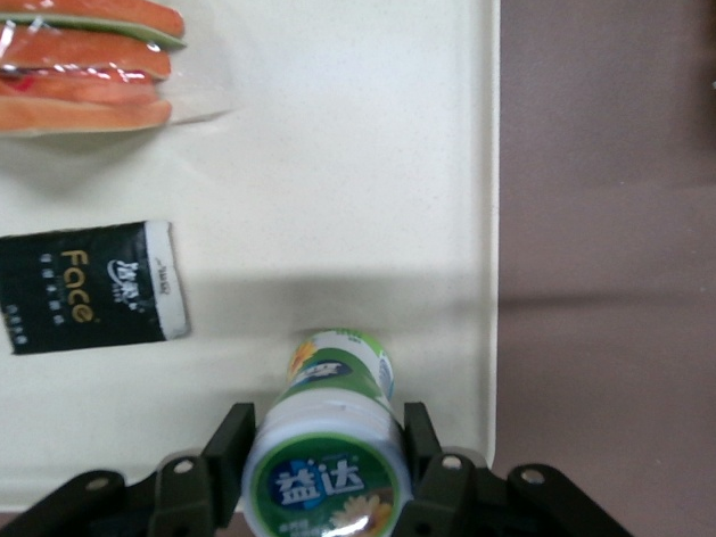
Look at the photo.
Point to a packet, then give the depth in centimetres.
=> (88, 286), 18.8 cm
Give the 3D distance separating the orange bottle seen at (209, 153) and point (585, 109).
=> I don't see an orange bottle.
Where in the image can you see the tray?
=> (367, 166)
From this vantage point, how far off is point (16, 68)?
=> Somewhere near 14.2 cm.
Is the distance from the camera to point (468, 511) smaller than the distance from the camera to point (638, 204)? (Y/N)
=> Y
